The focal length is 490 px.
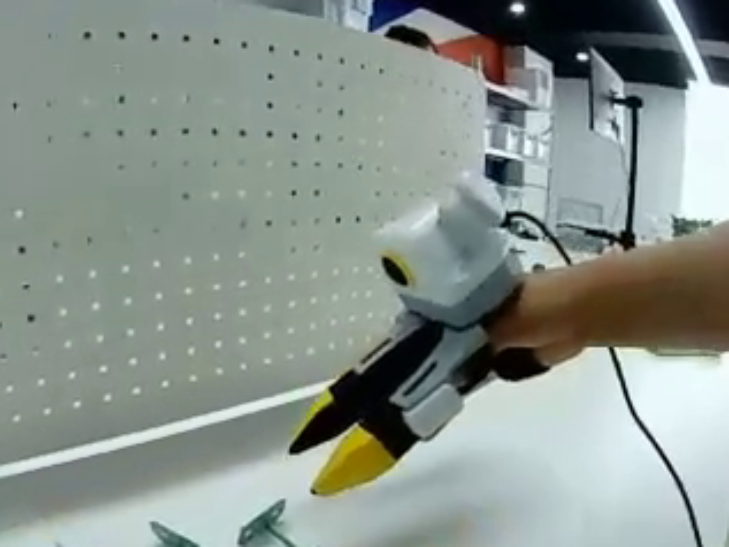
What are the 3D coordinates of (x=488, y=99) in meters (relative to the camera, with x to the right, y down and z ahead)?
(1.223, -1.659, 4.335)

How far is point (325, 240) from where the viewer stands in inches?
18.11

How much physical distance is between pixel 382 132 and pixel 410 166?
54mm

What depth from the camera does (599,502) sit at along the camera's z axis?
0.337 meters

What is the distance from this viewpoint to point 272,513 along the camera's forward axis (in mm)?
280

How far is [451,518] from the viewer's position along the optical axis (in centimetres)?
31.2

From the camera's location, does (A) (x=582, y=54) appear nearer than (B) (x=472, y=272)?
No

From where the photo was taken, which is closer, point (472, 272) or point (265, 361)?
point (472, 272)

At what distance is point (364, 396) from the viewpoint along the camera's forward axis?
310 millimetres

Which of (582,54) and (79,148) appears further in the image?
(582,54)

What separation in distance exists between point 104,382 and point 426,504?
267mm

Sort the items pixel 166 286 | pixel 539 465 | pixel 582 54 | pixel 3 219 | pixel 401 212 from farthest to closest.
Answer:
pixel 582 54
pixel 401 212
pixel 539 465
pixel 166 286
pixel 3 219

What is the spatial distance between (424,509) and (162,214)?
0.966ft

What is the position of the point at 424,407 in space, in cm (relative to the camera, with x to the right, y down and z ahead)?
(3.5, 7.4, 26.4)

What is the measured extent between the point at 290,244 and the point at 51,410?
0.250 metres

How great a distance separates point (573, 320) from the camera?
0.962 feet

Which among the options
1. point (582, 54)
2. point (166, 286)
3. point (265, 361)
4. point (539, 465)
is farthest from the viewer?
point (582, 54)

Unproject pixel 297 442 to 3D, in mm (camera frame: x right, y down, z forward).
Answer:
(-44, 115, 314)

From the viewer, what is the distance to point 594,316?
0.948 feet

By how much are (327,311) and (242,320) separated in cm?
9.6

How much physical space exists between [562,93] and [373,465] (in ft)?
20.175

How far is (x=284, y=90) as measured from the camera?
0.399 metres

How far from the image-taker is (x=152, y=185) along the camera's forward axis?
1.104 ft
